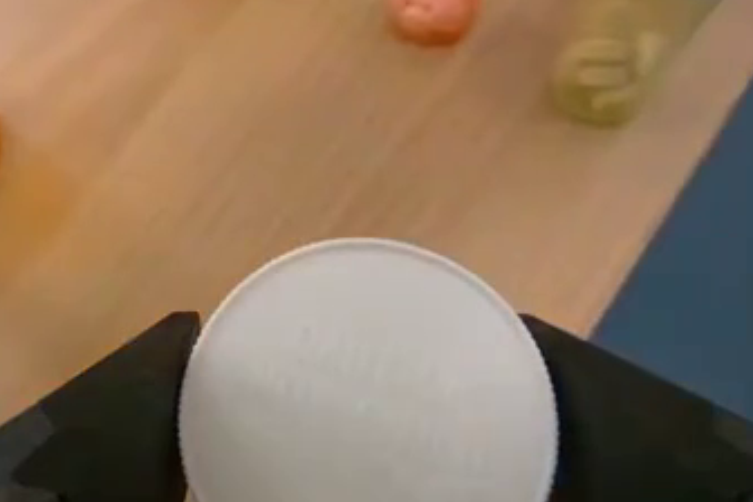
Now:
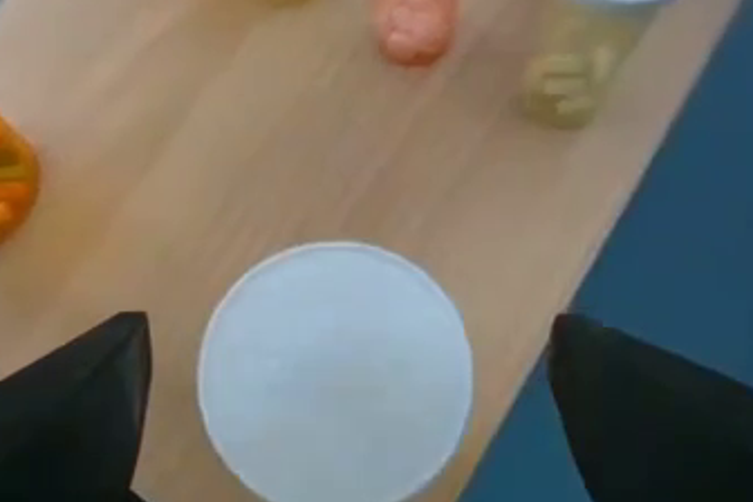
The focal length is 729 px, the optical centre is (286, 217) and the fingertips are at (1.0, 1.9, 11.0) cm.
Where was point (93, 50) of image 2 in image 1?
[67, 12]
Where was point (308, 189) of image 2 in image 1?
[302, 178]
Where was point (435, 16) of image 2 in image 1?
out of view
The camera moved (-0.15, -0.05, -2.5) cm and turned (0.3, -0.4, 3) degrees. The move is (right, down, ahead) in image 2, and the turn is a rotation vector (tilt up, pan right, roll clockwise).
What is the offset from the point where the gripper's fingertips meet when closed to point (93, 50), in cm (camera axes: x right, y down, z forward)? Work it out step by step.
Match in image 1: (67, 12)
Lens distortion: small
Corrected for the turn = (67, 12) rotated by (-0.3, 0.4, -3) degrees = (63, 28)
Parallax in x = 63 - 93 = -30 px
Pixels from centre = 63 - 286 = -223 px
Depth = (focal length * move right - pixels from centre * move ahead) / parallax = (729 * (-0.15) - (-223) * (-2.5)) / (-30) = (-109.35 - 557.5) / (-30) = -666.85 / (-30) = 22.2 cm
Right of the camera = (x - centre x) * depth / focal length = (93 - 286) * 22.2 / 729 = -5.9 cm
Down from the camera = (y - centre y) * depth / focal length = (50 - 217) * 22.2 / 729 = -5.1 cm
Offset = (right, down, depth) - fingertips = (-5.9, -5.1, 22.2) - (1.0, 1.9, 11.0) = (-6.9, -7.0, 11.2) cm
Between the fingers? no
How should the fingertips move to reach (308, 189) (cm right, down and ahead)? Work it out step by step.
Match in image 1: (302, 178)
Lens distortion: small
Corrected for the turn = (302, 178) rotated by (-0.3, 0.4, -3) degrees = (305, 181)
Parallax in y = 181 - 189 = -8 px, too small to triangulate
Depth by eye ~ 20.0 cm
Right of the camera = (x - centre x) * depth / focal length = (308 - 286) * 20.0 / 729 = 0.6 cm
Down from the camera = (y - centre y) * depth / focal length = (189 - 217) * 20.0 / 729 = -0.8 cm
Offset = (right, down, depth) - fingertips = (0.6, -0.8, 20.0) - (1.0, 1.9, 11.0) = (-0.4, -2.7, 9.0) cm
Between the fingers? no
